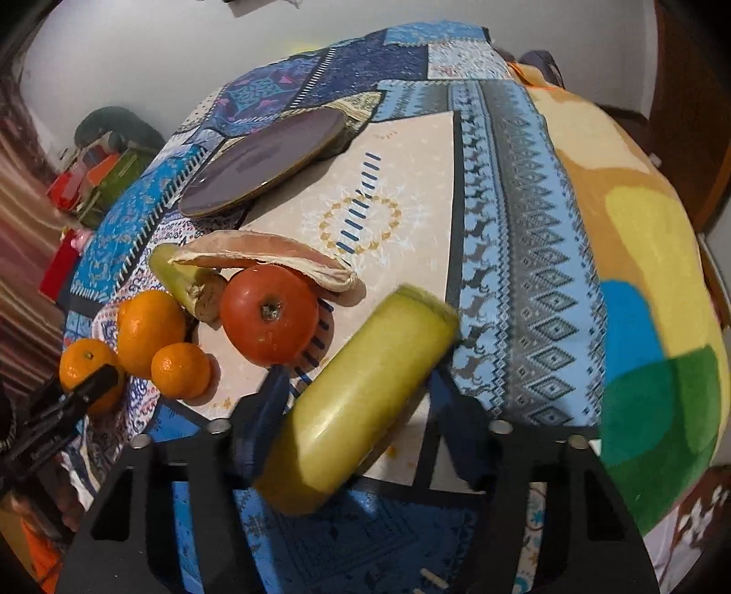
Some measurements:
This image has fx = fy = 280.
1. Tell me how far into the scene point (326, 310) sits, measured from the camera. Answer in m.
0.150 metres
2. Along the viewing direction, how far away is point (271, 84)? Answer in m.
0.393 metres
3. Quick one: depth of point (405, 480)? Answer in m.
0.100 metres
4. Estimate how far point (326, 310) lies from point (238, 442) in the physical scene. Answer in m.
0.092 metres
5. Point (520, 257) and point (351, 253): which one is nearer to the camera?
Point (520, 257)
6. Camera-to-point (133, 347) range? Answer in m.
0.134 metres
